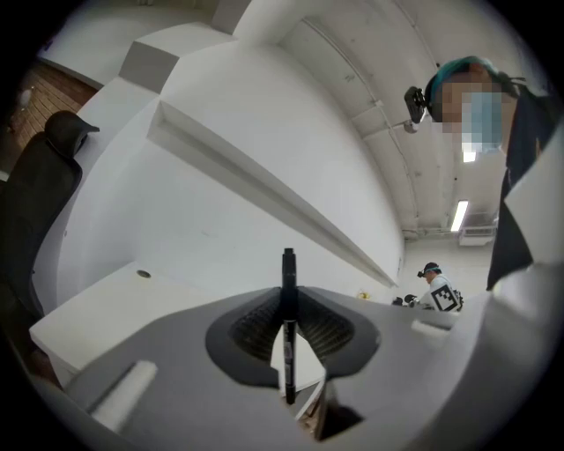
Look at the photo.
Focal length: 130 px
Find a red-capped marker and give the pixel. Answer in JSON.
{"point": null}
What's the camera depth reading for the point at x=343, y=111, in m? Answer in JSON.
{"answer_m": 1.36}
